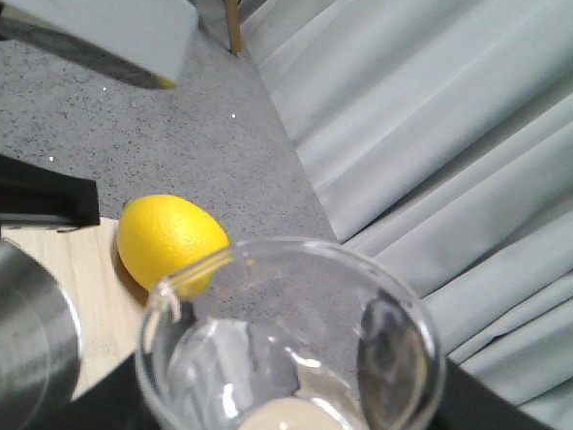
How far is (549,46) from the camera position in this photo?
550 millimetres

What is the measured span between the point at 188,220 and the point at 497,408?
265 mm

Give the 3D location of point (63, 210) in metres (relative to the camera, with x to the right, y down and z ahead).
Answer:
(-0.081, -0.002, 0.174)

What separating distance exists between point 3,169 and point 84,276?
0.572 ft

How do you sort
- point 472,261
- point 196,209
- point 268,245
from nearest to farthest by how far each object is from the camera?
1. point 268,245
2. point 196,209
3. point 472,261

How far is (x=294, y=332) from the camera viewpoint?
0.322ft

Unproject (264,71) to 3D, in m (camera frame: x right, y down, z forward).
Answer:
(-0.039, -0.256, 0.843)

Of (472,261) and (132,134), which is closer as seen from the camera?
(132,134)

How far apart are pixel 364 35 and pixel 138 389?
0.71 metres

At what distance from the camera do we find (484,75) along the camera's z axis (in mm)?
588

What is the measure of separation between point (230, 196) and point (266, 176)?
10.8cm

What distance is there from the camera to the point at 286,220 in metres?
0.60

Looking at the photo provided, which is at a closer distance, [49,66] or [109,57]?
[109,57]

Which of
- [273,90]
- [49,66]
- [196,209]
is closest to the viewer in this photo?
[196,209]

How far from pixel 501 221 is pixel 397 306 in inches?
20.94

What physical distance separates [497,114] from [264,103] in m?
0.36

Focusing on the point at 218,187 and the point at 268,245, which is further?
the point at 218,187

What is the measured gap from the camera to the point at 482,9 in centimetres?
65.1

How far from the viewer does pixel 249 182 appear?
0.59 m

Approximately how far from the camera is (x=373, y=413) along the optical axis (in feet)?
0.30

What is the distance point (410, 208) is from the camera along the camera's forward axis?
62.6 centimetres

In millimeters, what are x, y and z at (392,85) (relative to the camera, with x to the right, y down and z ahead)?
(160, -195, 713)

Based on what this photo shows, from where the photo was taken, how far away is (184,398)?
0.269 ft
